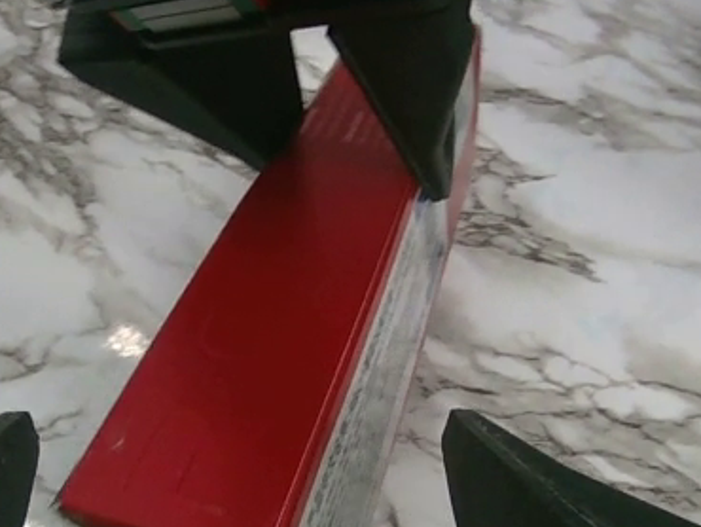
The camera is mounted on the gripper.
- fingertips to the red carton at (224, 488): 2.6 centimeters
